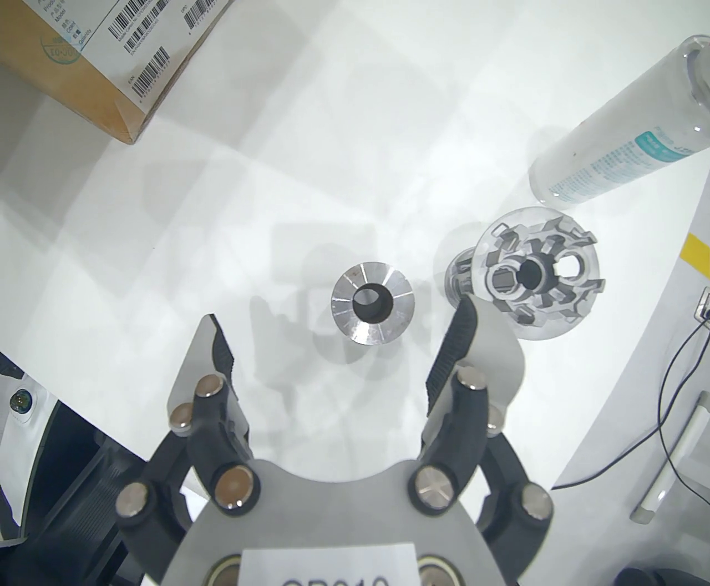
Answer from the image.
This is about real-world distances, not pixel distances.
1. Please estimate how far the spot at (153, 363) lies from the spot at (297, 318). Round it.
10cm.
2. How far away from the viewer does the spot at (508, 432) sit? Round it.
17cm.
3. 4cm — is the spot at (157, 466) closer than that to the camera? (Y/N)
N.
